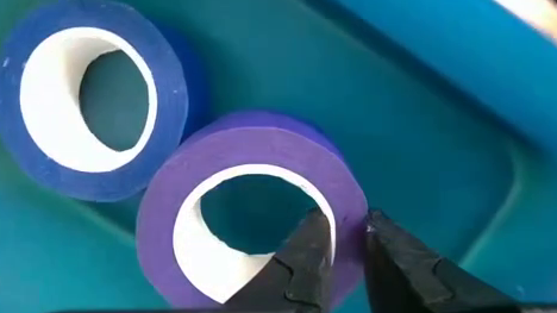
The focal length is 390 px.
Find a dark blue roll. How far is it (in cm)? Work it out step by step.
Position in the image: (80, 27)
Edges: (43, 185), (141, 16)
Size in the image = sqrt((141 - 43)^2 + (185 - 16)^2) = 195 px
True size ≈ 5.8 cm
Distance = focal length * true size / size in the image = 390 * 5.8 / 195 = 11.6 cm
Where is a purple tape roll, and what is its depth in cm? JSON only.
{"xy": [260, 143], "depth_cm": 9.5}
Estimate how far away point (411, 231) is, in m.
0.14
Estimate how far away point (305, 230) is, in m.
0.09
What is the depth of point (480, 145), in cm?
13.7
